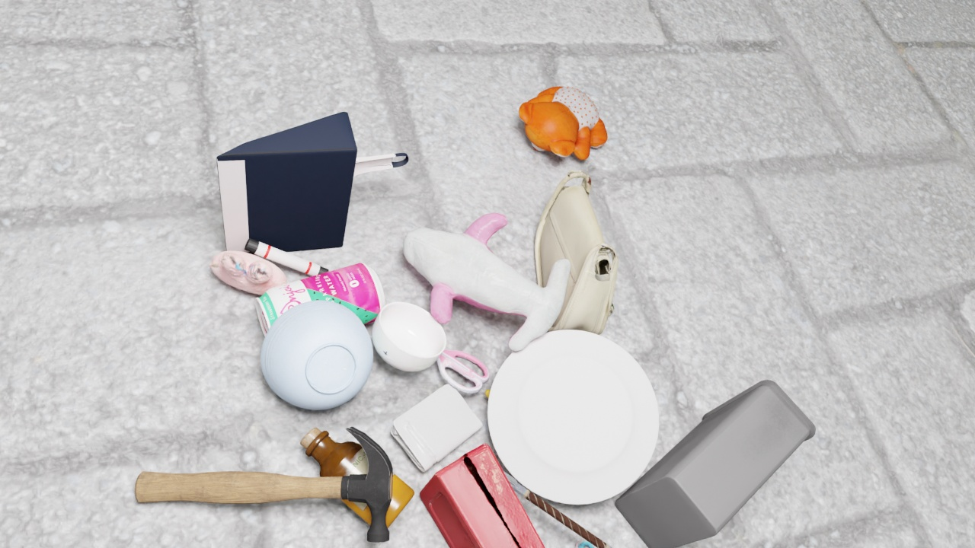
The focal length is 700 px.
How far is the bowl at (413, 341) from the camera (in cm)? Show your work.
Edges: (371, 337), (445, 337)
Real span parallel to the image plane ≈ 10.5 cm
Span in the image = 445 - 371 = 74 px
Depth = focal length * real span / span in the image = 700 * 10.5 / 74 = 99.3 cm
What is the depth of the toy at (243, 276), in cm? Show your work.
Edges: (212, 258), (283, 284)
Real span parallel to the image plane ≈ 10.6 cm
Span in the image = sqrt((283 - 212)^2 + (284 - 258)^2) = 76 px
Depth = focal length * real span / span in the image = 700 * 10.6 / 76 = 97.6 cm
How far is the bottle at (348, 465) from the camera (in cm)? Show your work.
Edges: (304, 436), (399, 514)
Real span parallel to the image plane ≈ 15.8 cm
Span in the image = sqrt((399 - 304)^2 + (514 - 436)^2) = 123 px
Depth = focal length * real span / span in the image = 700 * 15.8 / 123 = 89.9 cm
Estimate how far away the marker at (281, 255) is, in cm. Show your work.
Edges: (246, 243), (321, 273)
Real span parallel to the image plane ≈ 11.9 cm
Span in the image = sqrt((321 - 246)^2 + (273 - 243)^2) = 81 px
Depth = focal length * real span / span in the image = 700 * 11.9 / 81 = 102.8 cm
